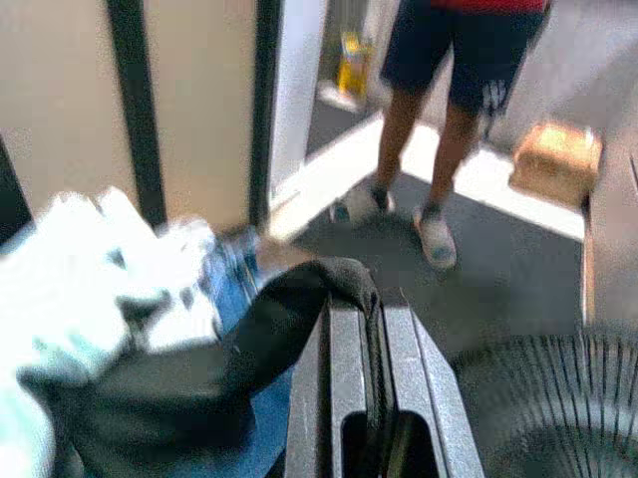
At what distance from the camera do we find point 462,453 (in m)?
0.063

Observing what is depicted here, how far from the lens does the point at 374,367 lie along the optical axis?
7.5cm

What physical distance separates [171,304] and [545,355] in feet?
1.006

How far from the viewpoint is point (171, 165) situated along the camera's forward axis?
0.865 meters

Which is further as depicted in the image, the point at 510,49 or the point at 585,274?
the point at 585,274

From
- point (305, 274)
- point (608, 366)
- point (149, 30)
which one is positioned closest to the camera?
point (305, 274)

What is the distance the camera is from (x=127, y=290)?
0.603 feet

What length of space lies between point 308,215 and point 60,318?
1192mm

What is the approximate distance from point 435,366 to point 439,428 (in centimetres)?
1.2

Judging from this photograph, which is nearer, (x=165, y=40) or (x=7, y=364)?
(x=7, y=364)

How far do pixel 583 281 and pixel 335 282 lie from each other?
147.6 centimetres

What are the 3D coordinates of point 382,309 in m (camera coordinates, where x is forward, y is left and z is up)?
(0.086, -0.013, -0.016)

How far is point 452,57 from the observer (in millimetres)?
1060

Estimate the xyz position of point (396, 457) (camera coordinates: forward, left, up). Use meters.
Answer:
(0.069, -0.013, -0.039)

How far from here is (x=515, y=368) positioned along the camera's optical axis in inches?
13.91

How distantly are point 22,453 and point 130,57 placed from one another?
2.286 feet

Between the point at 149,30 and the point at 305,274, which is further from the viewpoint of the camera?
the point at 149,30

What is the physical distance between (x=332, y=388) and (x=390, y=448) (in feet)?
0.047

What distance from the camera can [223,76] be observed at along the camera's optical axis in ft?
2.852

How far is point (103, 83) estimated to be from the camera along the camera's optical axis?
672 mm

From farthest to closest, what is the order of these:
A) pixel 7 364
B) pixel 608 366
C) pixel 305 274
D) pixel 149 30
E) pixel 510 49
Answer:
pixel 510 49 → pixel 149 30 → pixel 608 366 → pixel 7 364 → pixel 305 274

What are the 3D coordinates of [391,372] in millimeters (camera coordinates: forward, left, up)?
(72, -13, -25)

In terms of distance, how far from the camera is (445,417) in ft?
0.215
